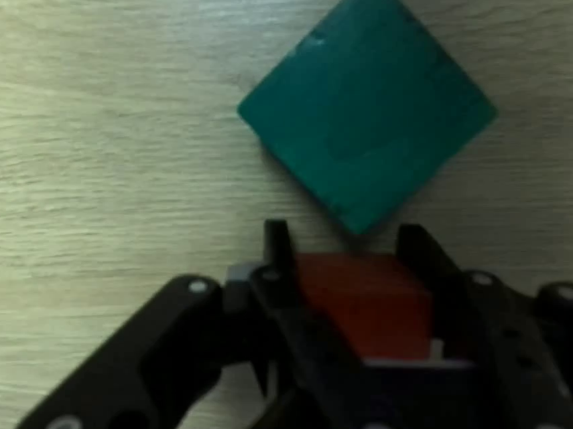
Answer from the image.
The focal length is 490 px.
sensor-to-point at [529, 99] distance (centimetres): 18
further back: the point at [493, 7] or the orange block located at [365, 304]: point at [493, 7]
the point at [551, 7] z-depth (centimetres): 17
